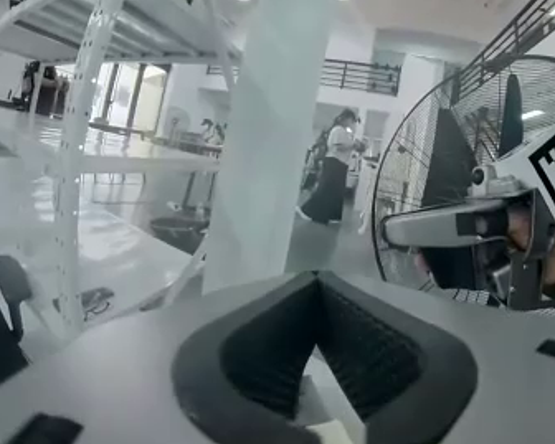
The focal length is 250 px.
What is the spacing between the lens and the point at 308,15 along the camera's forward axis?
1.954ft

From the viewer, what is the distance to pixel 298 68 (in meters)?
0.658

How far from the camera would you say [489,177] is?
0.646 ft

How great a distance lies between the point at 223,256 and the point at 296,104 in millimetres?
544

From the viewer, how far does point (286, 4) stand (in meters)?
0.586

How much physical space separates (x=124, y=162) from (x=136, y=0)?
0.461 m

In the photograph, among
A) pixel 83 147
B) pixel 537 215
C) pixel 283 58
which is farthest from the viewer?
pixel 283 58

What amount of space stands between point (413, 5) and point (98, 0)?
601.7 cm

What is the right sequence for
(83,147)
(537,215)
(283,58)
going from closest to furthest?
(537,215)
(83,147)
(283,58)

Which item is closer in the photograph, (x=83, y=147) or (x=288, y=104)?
(x=83, y=147)

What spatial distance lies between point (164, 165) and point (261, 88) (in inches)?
14.25

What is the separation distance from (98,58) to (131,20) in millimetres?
496

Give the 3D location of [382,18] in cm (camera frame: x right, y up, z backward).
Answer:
(216.3, 415.6, -374.1)

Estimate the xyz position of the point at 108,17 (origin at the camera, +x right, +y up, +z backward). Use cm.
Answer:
(-31.9, 33.0, -30.5)

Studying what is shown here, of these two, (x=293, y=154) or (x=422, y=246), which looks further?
(x=293, y=154)

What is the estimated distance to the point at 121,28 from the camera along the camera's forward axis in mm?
686

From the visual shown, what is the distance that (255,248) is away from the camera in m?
0.800

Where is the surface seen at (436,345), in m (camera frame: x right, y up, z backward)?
(0.038, -0.034, -0.056)

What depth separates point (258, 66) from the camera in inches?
26.11

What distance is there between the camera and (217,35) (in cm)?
59.6

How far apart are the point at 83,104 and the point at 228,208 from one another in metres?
0.508

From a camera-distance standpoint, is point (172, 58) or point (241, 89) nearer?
point (241, 89)

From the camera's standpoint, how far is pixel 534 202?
141 mm
